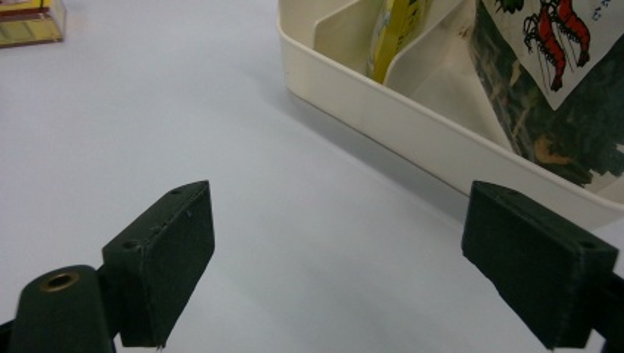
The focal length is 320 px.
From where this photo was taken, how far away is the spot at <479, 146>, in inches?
It's about 6.3 in away.
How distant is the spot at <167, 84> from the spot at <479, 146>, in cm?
Estimated: 21.6 cm.
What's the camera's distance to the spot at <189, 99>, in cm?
It's roughly 23.2 cm from the lens.
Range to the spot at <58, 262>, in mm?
Somewhere near 156 mm.
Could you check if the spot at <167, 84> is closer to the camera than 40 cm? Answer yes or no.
yes
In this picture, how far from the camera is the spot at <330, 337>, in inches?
That's 5.7 in.
